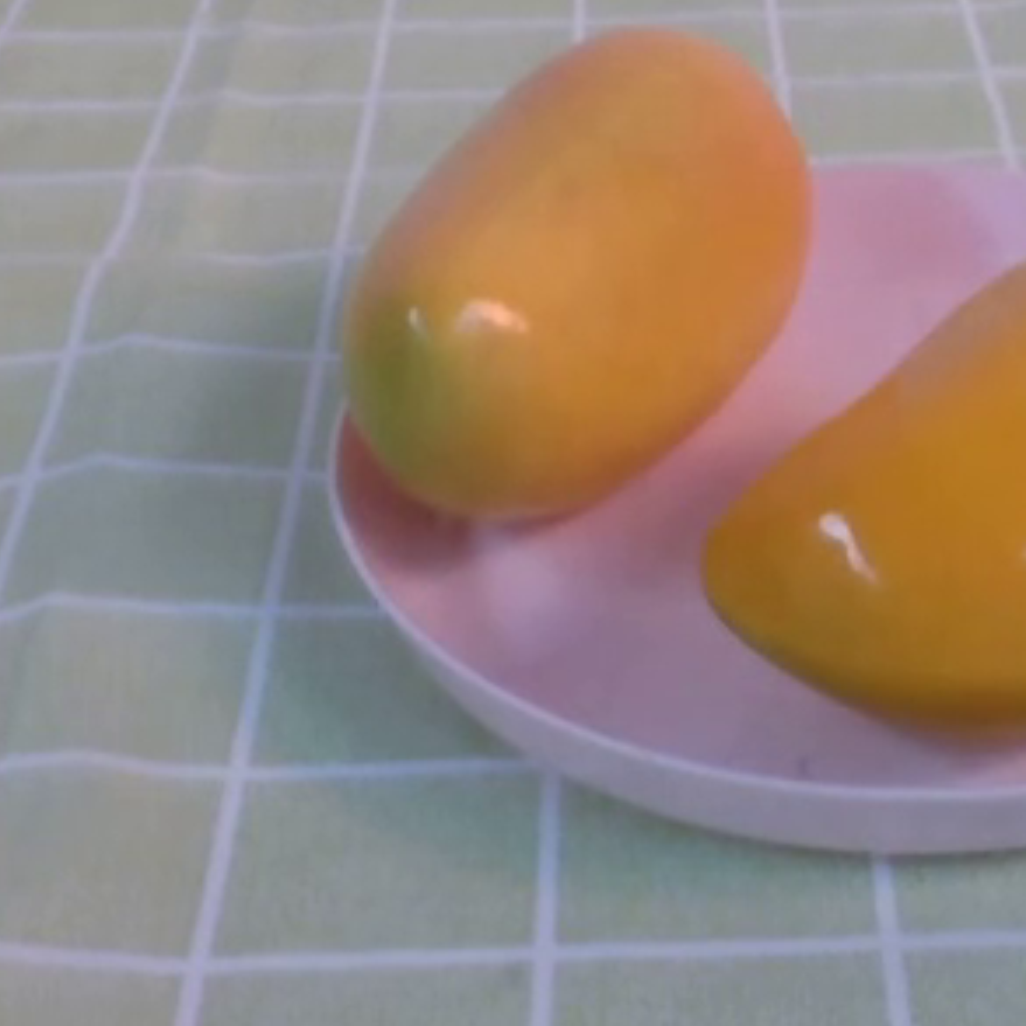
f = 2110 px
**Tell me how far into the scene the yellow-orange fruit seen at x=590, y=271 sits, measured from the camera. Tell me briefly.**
From the viewpoint of this photo, the yellow-orange fruit seen at x=590, y=271 is 12.3 in away.

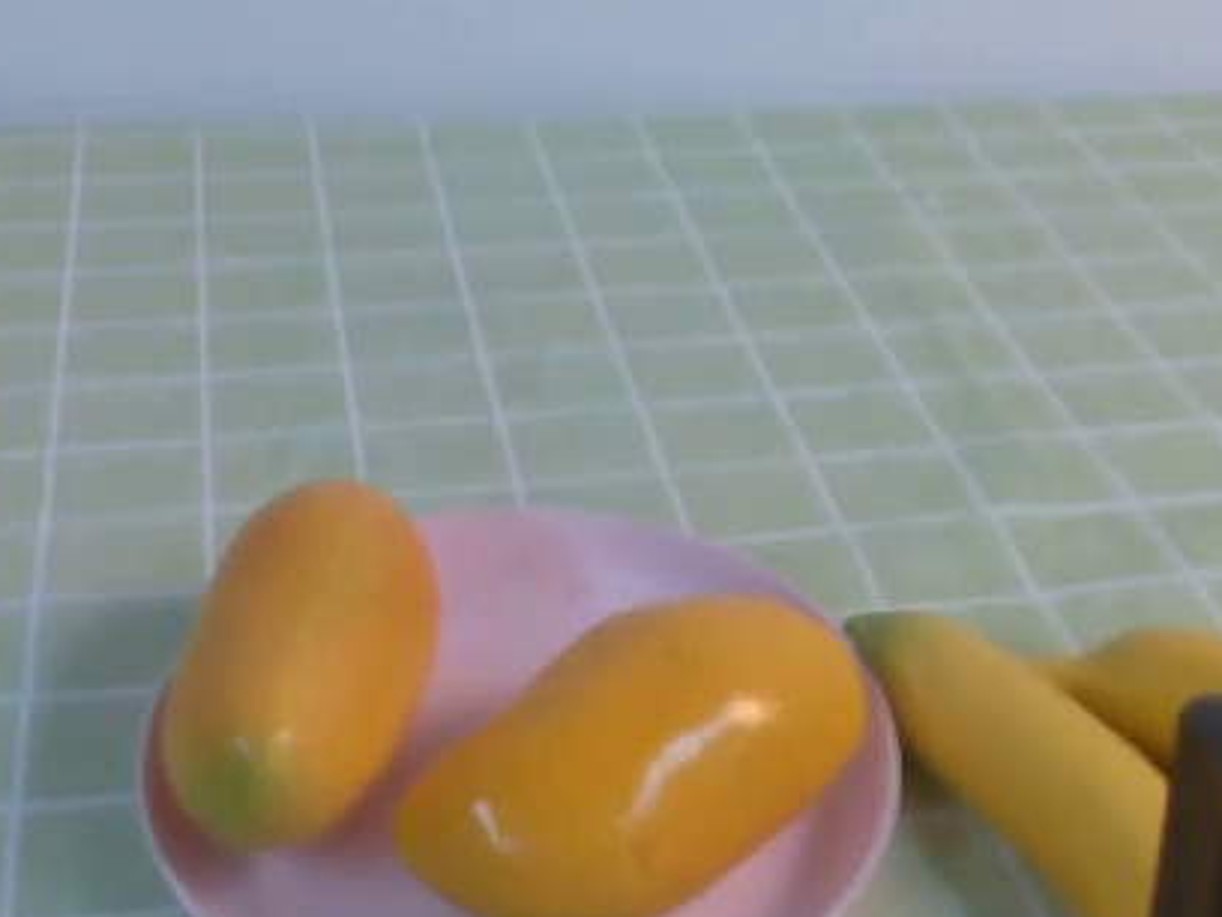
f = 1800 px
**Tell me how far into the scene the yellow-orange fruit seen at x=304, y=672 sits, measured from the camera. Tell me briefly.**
From the viewpoint of this photo, the yellow-orange fruit seen at x=304, y=672 is 16.1 in away.

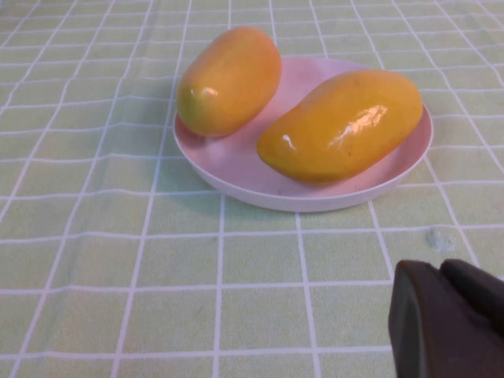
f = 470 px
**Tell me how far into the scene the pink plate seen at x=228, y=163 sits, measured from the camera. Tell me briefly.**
From the viewpoint of this photo, the pink plate seen at x=228, y=163 is 13.4 in away.

